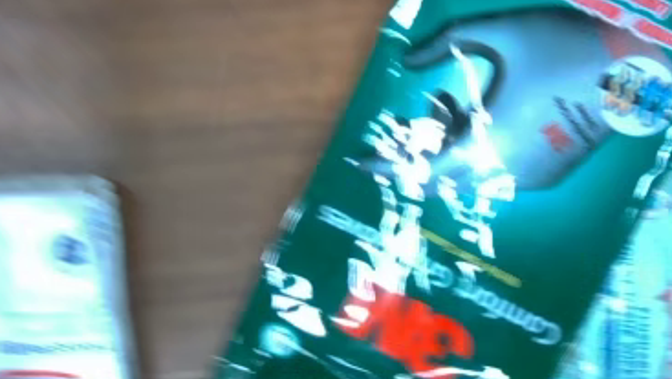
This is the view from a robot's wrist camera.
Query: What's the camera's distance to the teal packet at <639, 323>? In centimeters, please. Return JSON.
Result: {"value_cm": 24.3}
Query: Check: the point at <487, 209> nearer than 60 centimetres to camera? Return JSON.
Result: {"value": true}
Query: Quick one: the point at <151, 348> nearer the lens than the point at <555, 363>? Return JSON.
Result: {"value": false}
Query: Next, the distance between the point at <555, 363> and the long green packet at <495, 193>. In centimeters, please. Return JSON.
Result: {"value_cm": 7.8}
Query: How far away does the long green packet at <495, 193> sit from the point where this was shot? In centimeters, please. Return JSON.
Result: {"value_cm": 25.8}
